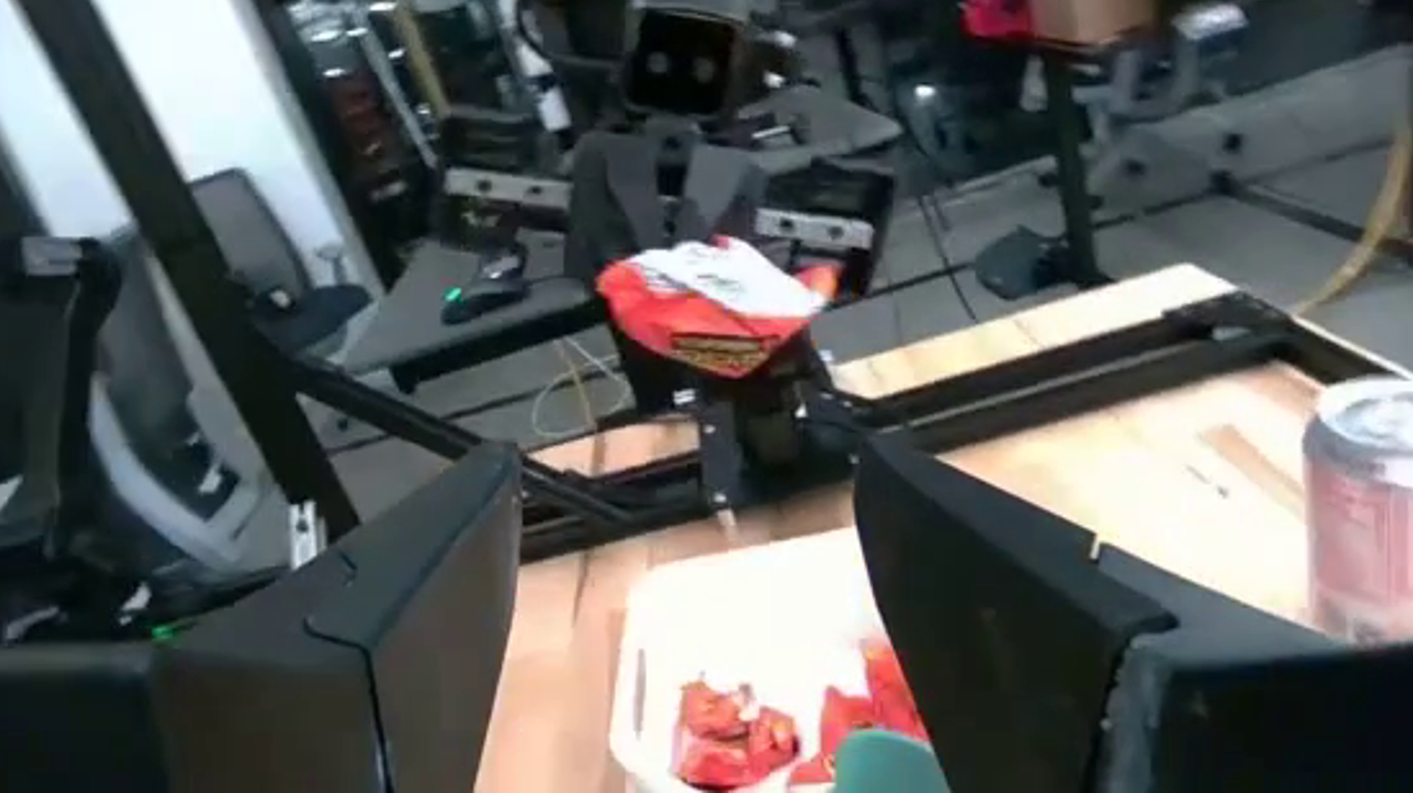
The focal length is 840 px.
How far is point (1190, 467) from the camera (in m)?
0.533
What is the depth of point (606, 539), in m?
0.668
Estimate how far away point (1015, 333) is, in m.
0.753
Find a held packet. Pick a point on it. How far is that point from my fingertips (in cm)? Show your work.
Where the fingertips would meet: pixel (701, 472), depth ≈ 10.9 cm
Held packet: pixel (714, 307), depth ≈ 28.5 cm
Ahead = object depth - fingertip depth = 28.5 - 10.9 = 17.6 cm
Right of the fingertips ≈ 2.1 cm
Down from the fingertips ≈ -2.6 cm
Straight-line distance = √(ahead² + right² + down²) = √(17.6² + 2.1² + (-2.6)²) = 17.9 cm
